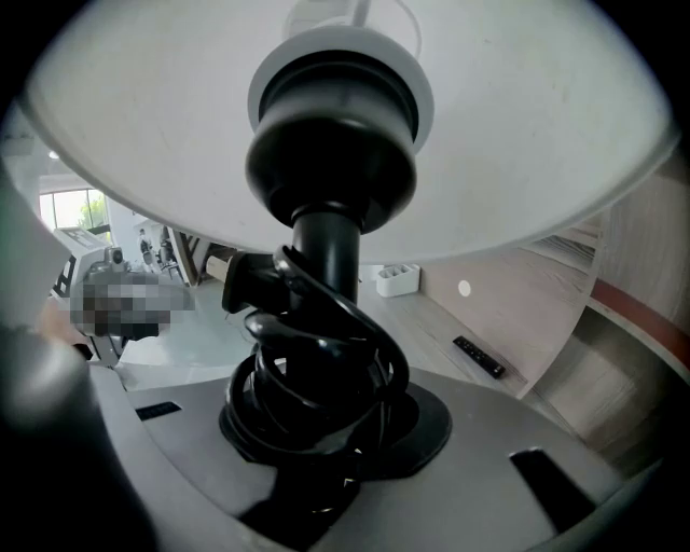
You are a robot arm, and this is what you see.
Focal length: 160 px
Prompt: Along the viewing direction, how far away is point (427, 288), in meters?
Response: Roughly 0.627 m from the viewpoint.

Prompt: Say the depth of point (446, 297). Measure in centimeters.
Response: It's roughly 52.1 cm from the lens.

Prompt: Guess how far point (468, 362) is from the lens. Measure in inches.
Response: About 12.8 in.

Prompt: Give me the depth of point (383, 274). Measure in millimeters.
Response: Estimated at 704 mm.

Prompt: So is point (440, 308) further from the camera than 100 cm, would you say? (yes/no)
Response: no

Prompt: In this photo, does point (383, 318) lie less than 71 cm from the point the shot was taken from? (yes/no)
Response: yes

